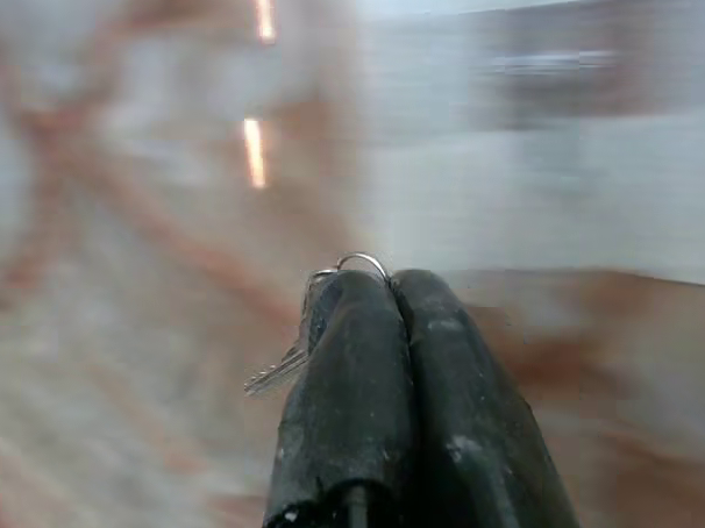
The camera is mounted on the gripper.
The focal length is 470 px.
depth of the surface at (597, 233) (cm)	10.1
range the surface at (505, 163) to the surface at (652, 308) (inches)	1.8
